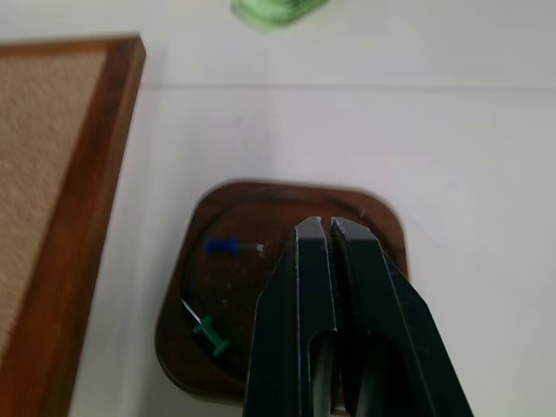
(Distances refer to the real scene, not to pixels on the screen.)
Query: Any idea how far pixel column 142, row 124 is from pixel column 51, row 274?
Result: 102 millimetres
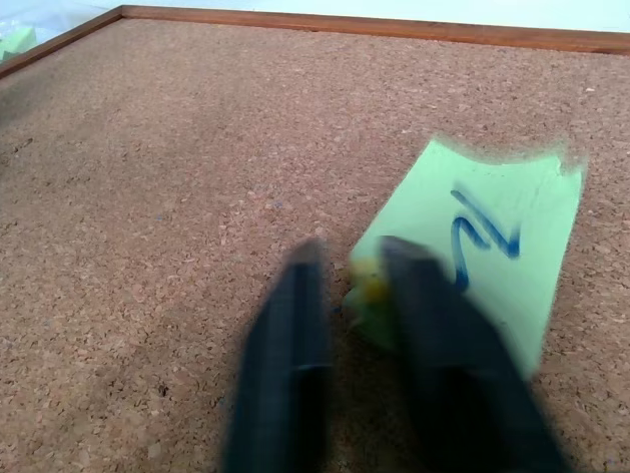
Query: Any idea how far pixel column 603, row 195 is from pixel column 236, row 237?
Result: 116 millimetres
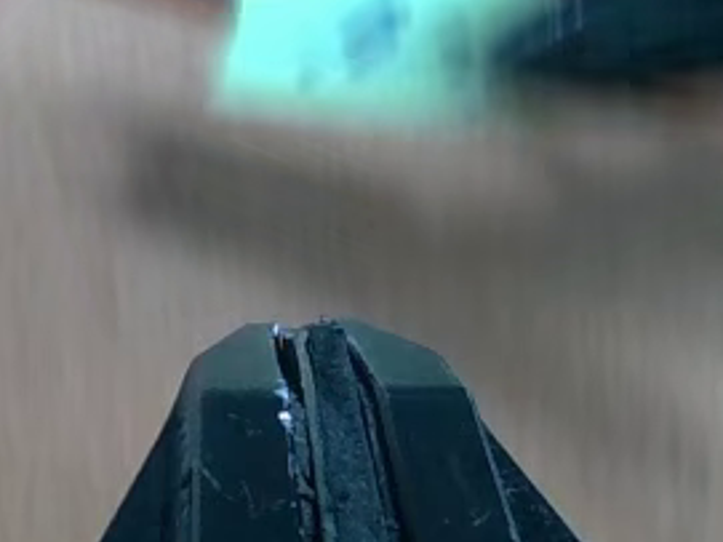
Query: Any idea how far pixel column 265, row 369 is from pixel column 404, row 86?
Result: 161 millimetres
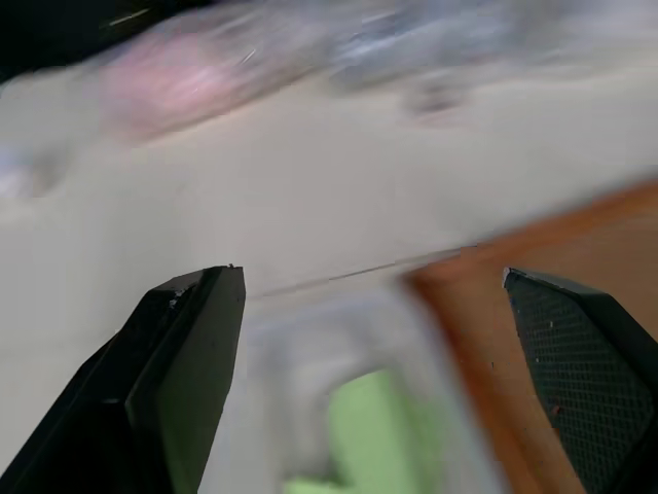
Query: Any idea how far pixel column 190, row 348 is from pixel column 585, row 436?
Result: 70 millimetres
